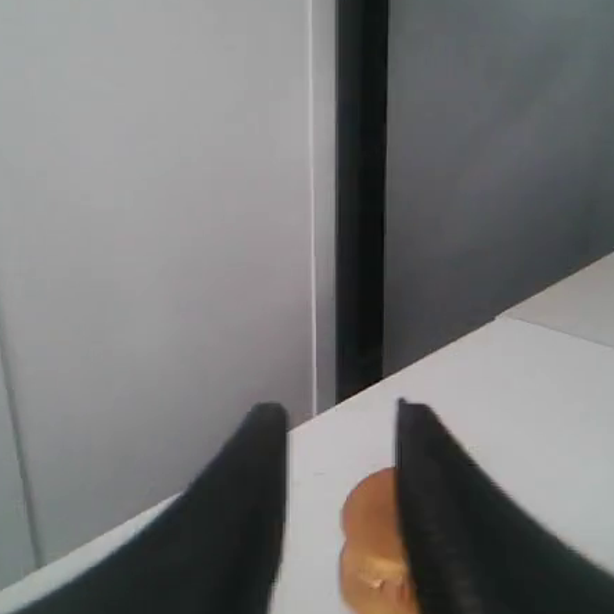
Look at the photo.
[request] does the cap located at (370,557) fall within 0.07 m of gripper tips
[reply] no
